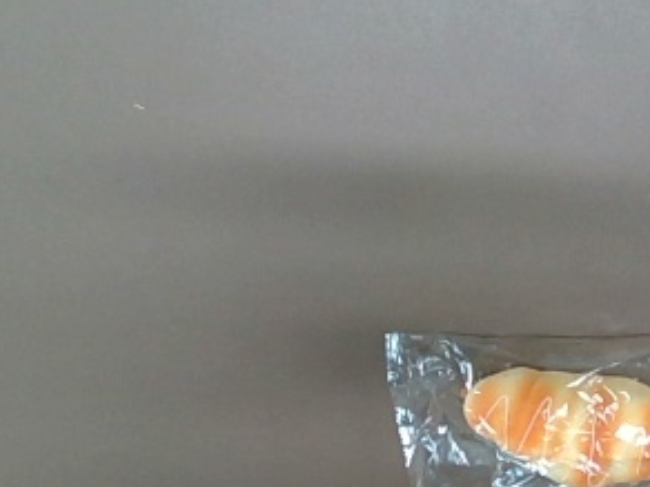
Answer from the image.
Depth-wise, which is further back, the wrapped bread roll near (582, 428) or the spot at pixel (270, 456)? The spot at pixel (270, 456)
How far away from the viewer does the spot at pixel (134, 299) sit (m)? 0.495 m
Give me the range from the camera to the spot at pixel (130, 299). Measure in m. 0.495 m
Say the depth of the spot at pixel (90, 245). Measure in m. 0.492 m
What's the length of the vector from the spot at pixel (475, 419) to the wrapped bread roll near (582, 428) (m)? 0.057 m
